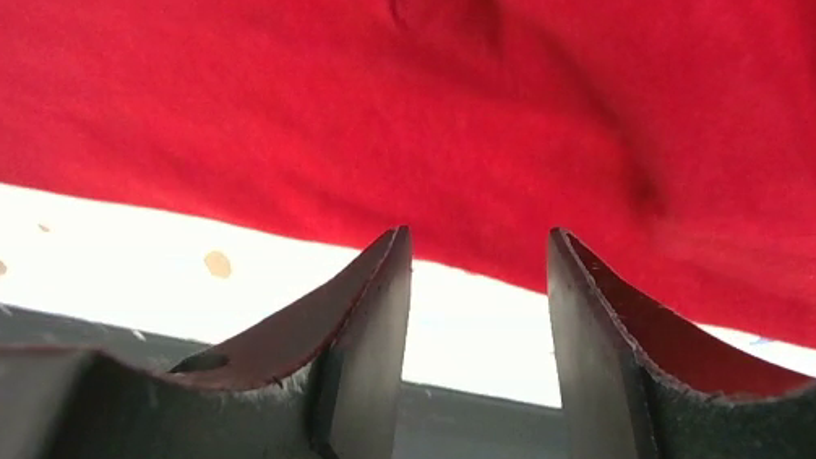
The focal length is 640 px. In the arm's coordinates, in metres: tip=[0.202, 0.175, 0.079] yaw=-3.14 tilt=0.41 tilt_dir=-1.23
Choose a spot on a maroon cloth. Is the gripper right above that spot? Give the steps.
Maroon cloth: at (662, 10)
Where the gripper would land: (507, 130)
Gap right in the image ≈ 0.042 m
Gap up in the image ≈ 0.042 m
Image right, in the arm's axes = (cos(yaw), sin(yaw)) = (cos(-3.14), sin(-3.14)) = (-1.000, -0.002)
Image up, in the arm's axes = (-sin(yaw), cos(yaw)) = (0.002, -1.000)
Move = gap right × image right + gap up × image up = 0.042 × (-1.000, -0.002) + 0.042 × (0.002, -1.000) = (-0.042, -0.042) m
Target = tip + move = (0.202, 0.175) + (-0.042, -0.042) = (0.160, 0.133) m
Distance to move = √((-0.042)² + (-0.042)²) = 0.059 m
Lined up (within 0.02 m)? 0.059 ≥ 0.02, so no
